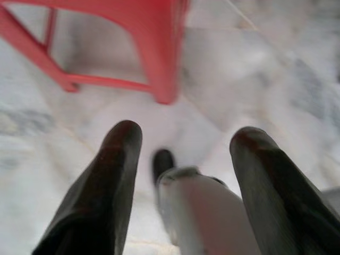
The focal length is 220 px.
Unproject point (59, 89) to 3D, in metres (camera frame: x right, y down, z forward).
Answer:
(-0.323, -0.110, 0.621)

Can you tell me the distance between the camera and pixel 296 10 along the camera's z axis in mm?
800

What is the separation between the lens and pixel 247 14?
71.9 centimetres

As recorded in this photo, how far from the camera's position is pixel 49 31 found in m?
0.502

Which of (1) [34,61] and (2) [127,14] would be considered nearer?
(2) [127,14]

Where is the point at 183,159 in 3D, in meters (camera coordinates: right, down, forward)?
(0.036, 0.092, 0.637)

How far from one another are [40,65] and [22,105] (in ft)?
0.790

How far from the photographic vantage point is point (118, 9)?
215 mm

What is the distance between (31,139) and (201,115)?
0.491 metres

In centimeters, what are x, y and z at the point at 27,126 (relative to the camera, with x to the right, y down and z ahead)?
(-40.8, -0.3, 61.2)

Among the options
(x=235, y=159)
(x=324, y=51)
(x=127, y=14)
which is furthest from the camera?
(x=324, y=51)

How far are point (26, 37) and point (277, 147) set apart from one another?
0.400m

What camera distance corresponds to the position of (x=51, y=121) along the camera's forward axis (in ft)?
2.022

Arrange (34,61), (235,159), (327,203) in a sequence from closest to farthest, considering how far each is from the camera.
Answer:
1. (327,203)
2. (235,159)
3. (34,61)

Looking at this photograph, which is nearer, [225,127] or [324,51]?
[225,127]

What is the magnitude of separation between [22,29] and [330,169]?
846 mm

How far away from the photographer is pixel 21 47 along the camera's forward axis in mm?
365

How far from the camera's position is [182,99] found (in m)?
0.644

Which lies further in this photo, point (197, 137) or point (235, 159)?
point (197, 137)

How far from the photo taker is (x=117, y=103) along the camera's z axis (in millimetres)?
631

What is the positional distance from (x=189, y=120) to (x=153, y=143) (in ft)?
0.417

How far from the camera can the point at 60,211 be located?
0.209ft

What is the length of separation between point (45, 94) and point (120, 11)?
1.665ft
